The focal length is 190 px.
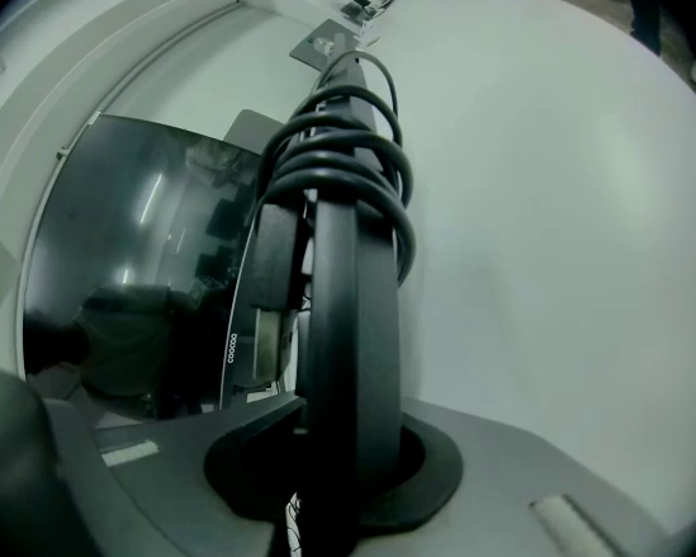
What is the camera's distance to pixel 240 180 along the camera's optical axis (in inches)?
10.45

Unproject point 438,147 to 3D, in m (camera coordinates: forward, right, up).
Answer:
(0.168, 0.093, 0.134)

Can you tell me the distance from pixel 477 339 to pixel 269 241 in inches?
5.13

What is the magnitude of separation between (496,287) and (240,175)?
0.356 metres

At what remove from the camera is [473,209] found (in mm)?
129

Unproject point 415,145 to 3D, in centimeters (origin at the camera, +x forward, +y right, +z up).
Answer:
(19.7, 8.0, 15.7)

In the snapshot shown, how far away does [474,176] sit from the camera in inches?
5.16

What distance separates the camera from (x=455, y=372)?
11.1cm

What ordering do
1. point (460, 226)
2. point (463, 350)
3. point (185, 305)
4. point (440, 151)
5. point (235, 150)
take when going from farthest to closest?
point (235, 150)
point (185, 305)
point (440, 151)
point (460, 226)
point (463, 350)

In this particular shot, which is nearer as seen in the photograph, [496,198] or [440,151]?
[496,198]

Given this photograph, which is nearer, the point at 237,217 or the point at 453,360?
the point at 453,360

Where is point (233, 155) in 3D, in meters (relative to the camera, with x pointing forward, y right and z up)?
(0.258, -0.185, 0.206)

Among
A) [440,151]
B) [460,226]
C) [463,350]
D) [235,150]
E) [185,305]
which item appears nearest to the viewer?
[463,350]

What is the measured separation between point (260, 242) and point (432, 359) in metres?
0.134

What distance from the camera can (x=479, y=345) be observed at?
0.342 ft

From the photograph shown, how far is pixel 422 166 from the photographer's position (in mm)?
182

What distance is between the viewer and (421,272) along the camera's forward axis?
157 millimetres

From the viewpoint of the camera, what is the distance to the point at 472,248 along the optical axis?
12.4 cm

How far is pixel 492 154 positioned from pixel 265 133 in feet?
1.726

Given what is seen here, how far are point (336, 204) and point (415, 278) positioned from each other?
0.119m

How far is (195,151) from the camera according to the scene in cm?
22.3

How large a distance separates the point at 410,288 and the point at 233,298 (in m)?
0.238

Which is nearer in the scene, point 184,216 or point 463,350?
point 463,350
